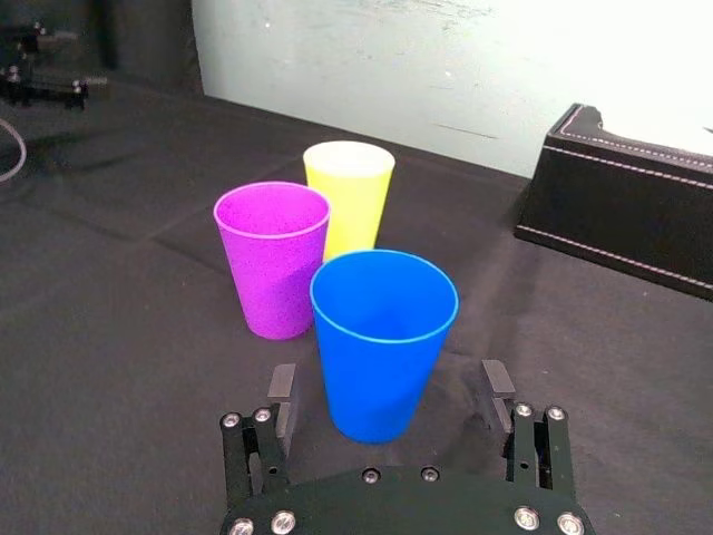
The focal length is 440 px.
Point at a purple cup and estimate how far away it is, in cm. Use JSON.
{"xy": [273, 260], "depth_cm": 22.9}
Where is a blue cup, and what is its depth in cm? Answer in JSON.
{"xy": [384, 342], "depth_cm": 16.1}
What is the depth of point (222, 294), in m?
0.304
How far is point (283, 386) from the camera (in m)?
0.168
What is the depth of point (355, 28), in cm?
79.3
